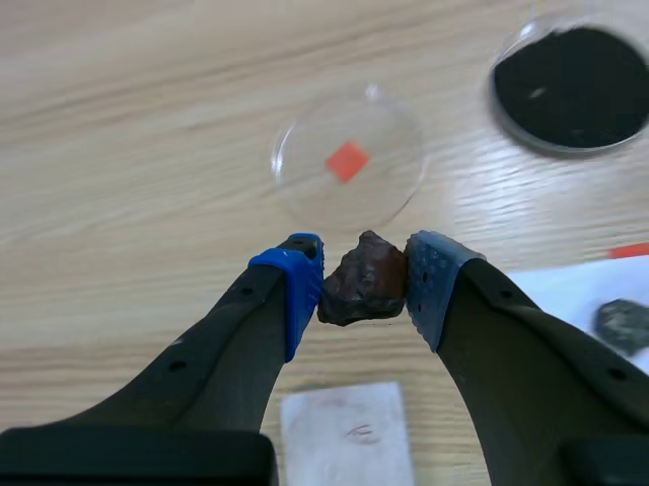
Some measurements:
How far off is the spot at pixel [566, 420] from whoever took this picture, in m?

0.070

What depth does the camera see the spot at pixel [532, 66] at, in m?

0.227

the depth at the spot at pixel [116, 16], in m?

0.317

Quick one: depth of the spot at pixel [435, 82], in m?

0.241

